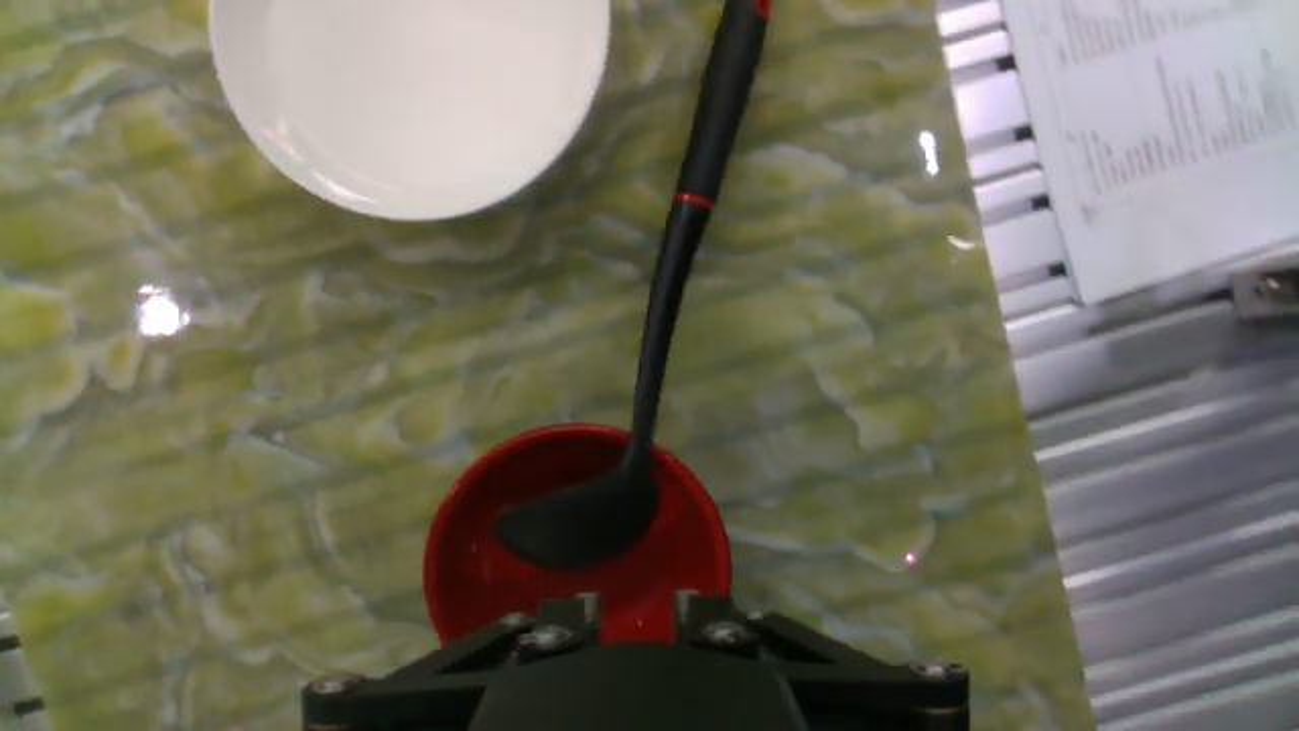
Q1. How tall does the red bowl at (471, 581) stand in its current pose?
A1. 4.8 cm

